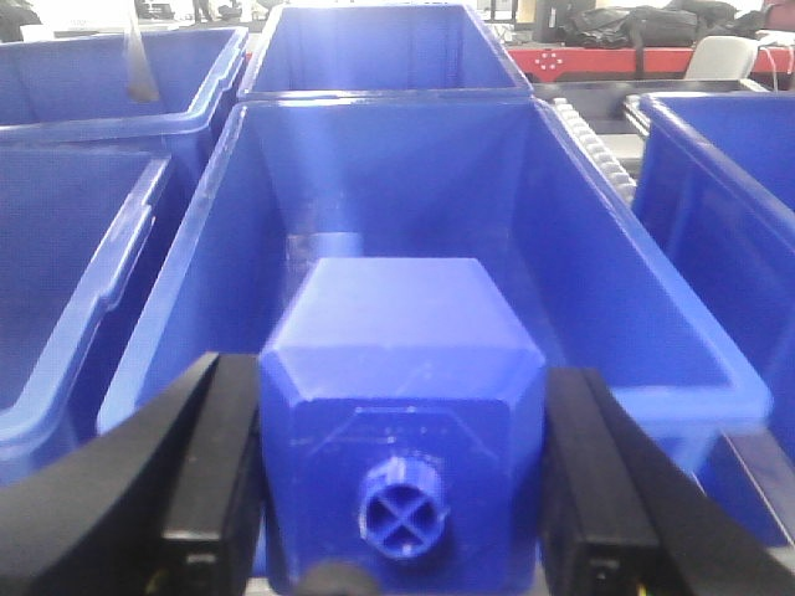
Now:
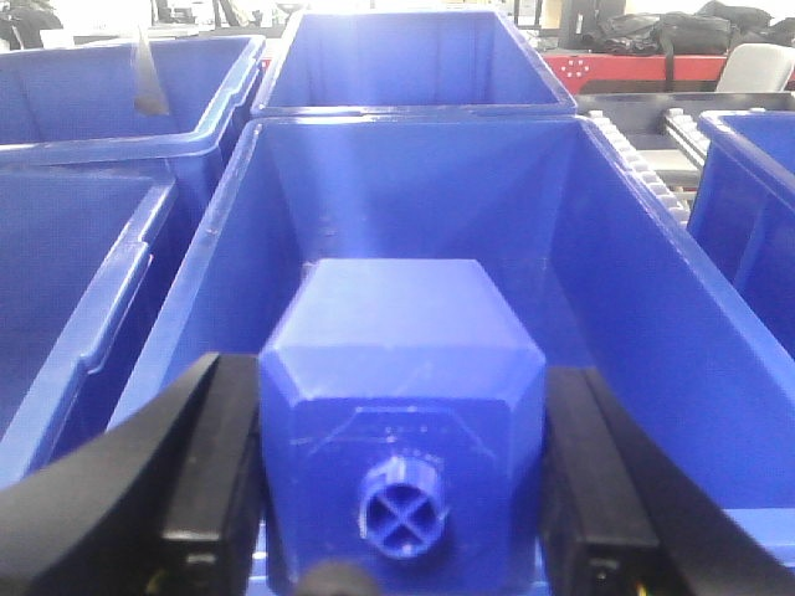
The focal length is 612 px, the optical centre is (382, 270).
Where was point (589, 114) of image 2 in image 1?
[552, 101]
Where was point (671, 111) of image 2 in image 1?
[629, 97]
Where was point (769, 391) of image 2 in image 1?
[672, 317]
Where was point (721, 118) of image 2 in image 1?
[659, 99]
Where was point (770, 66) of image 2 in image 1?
[734, 57]
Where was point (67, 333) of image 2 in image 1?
[86, 278]
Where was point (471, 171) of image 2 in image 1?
[439, 150]
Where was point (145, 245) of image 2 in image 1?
[149, 207]
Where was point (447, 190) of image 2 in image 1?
[418, 167]
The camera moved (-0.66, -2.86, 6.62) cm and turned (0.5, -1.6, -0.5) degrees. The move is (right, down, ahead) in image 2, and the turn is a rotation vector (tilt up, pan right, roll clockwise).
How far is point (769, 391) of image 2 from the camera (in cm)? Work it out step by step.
Same point in image 1: (672, 317)
Lens distortion: small
Without the rotation = (672, 317) rotated by (-0.5, 1.6, 0.5) degrees = (693, 326)
Disparity in x = 693 - 769 = -76 px
Pixels from centre = 693 - 382 = 311 px
Depth = (focal length · move right - pixels from centre · move ahead) / disparity = (612 · (-0.66) - 311 · 6.62) / (-76) = (-403.92 - 2058.82) / (-76) = -2462.74 / (-76) = 32.4 cm
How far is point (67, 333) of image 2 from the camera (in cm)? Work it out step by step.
Same point in image 1: (86, 278)
Lens distortion: small
Without the rotation = (86, 278) rotated by (-0.5, 1.6, 0.5) degrees = (107, 281)
Disparity in y = 281 - 333 = -52 px
Pixels from centre = 281 - 270 = 11 px
Depth = (focal length · move down - pixels from centre · move ahead) / disparity = (612 · (-2.86) - 11 · 6.62) / (-52) = (-1750.32 - 72.82) / (-52) = -1823.14 / (-52) = 35.1 cm
